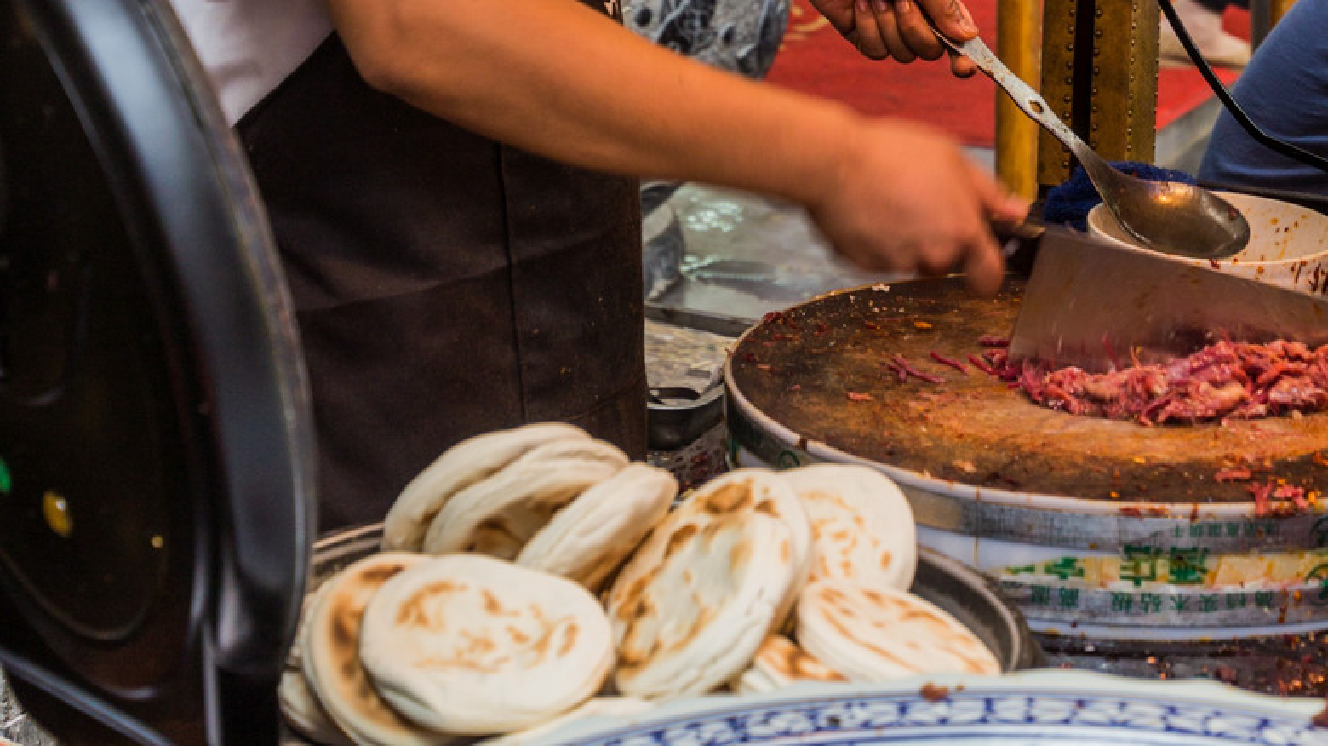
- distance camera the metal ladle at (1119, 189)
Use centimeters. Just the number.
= 143.6
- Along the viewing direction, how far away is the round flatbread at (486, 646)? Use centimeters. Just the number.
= 86.7
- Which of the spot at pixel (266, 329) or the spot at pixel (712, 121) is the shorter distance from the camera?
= spot at pixel (266, 329)
